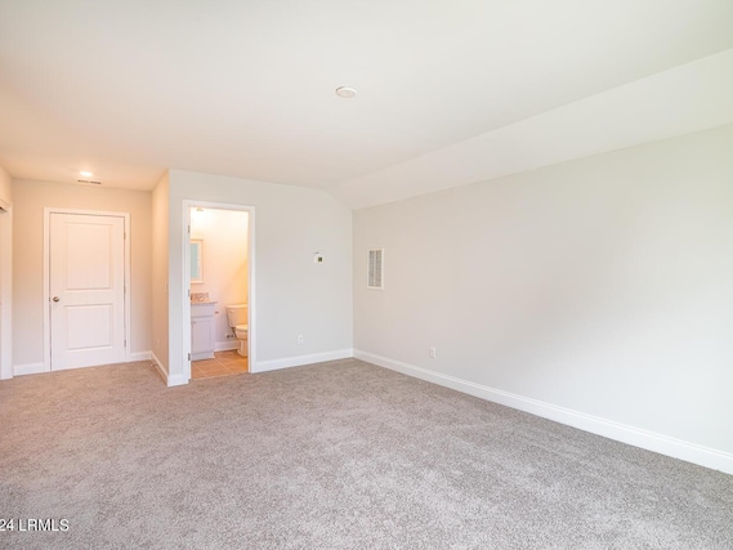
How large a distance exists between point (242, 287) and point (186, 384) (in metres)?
2.53

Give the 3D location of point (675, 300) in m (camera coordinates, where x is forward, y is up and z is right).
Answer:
(2.65, -0.18, 2.18)

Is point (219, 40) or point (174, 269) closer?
point (219, 40)

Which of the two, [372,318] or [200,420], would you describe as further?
[372,318]

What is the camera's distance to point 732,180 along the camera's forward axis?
241cm

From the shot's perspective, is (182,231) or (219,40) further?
(182,231)

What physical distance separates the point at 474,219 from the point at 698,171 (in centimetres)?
187

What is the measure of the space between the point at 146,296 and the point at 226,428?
3.38 metres

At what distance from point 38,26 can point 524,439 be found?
388 centimetres

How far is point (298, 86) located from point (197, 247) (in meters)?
4.64

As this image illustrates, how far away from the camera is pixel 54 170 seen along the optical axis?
15.0 feet

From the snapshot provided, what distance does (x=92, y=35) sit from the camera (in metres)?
1.95

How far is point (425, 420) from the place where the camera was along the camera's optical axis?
3.38 m

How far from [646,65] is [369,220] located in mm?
3759

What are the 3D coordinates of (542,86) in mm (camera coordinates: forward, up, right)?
(2395, 1183, 1112)

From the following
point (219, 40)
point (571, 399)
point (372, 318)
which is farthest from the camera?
point (372, 318)

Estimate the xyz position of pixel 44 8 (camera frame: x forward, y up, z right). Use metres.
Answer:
(1.76, 1.18, -1.42)

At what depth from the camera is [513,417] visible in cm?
341

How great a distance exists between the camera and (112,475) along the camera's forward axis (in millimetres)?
2528

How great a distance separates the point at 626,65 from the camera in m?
2.13

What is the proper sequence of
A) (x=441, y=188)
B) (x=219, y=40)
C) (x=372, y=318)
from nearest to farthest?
(x=219, y=40), (x=441, y=188), (x=372, y=318)

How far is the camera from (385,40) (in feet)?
6.40

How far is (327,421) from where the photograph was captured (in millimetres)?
3385
